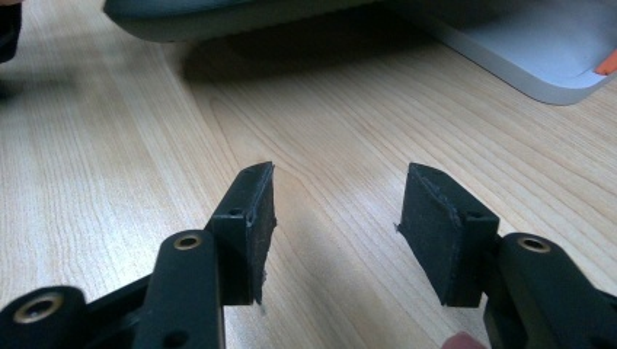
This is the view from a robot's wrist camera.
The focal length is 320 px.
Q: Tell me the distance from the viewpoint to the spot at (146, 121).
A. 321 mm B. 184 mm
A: B
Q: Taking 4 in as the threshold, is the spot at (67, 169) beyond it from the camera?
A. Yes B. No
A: A
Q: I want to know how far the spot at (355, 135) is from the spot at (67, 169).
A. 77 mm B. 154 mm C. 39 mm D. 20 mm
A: B
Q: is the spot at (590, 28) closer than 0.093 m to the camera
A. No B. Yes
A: A
